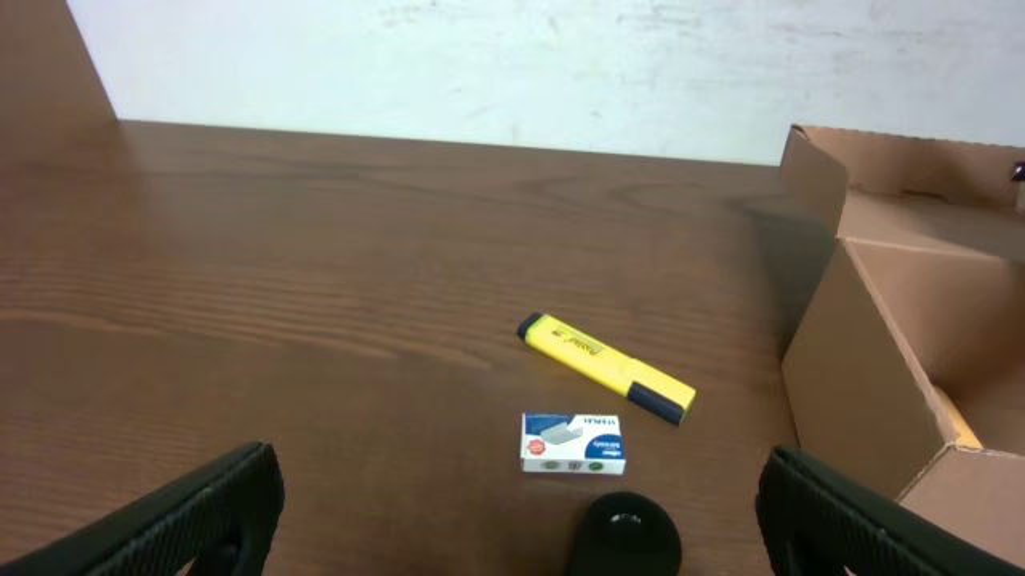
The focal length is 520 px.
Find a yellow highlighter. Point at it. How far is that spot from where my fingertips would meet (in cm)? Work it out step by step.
Where the fingertips would meet: pixel (511, 472), depth ≈ 9.5 cm
Yellow highlighter: pixel (635, 381), depth ≈ 30.6 cm
Forward = object depth − fingertip depth = 30.6 − 9.5 = 21.1 cm
Right of the fingertips ≈ 7.0 cm
Down from the fingertips ≈ 2.1 cm
Straight-line distance = √(forward² + right² + down²) = √(21.1² + 7.0² + 2.1²) = 22.3 cm
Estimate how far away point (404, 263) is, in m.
0.42
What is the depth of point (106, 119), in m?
0.62
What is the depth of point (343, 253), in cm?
42.6
